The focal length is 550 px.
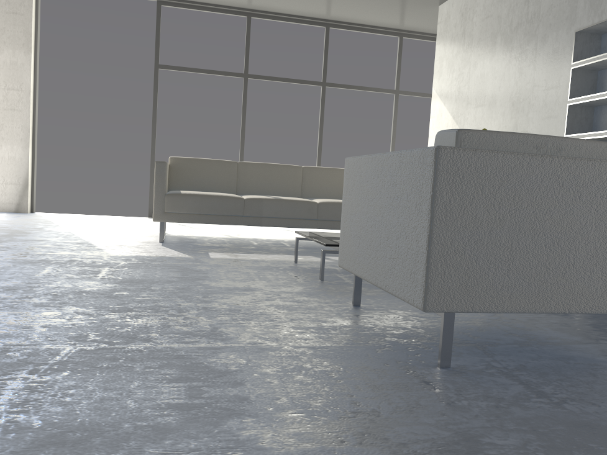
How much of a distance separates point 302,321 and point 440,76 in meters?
4.59

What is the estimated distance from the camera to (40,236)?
3.92 meters

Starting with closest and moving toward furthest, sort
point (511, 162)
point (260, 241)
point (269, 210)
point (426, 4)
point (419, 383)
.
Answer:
point (419, 383) < point (511, 162) < point (269, 210) < point (260, 241) < point (426, 4)

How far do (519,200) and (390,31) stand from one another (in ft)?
19.4

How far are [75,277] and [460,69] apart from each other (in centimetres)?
429

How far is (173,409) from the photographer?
1113 millimetres

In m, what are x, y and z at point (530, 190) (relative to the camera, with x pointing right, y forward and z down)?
(0.61, 1.48, -0.10)

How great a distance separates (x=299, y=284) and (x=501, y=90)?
3.04 metres

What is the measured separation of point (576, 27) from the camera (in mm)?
3841

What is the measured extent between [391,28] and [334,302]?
544 cm

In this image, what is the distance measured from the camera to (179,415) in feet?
3.56

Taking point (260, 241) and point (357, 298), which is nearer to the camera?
point (357, 298)

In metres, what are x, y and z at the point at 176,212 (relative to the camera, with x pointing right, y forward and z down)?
(-0.92, 4.01, -0.11)

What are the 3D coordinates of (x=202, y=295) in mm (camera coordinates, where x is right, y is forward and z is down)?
(-412, 2253, 277)

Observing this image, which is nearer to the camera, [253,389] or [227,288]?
[253,389]

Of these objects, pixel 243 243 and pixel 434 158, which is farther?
pixel 243 243

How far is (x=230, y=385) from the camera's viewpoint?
126 cm

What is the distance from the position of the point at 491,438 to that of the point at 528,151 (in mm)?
831

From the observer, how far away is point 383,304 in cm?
229

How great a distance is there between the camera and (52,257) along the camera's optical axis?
9.80 feet

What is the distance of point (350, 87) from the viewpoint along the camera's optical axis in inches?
269

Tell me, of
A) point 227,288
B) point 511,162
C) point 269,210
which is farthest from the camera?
point 269,210

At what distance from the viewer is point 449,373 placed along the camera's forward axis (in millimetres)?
1449
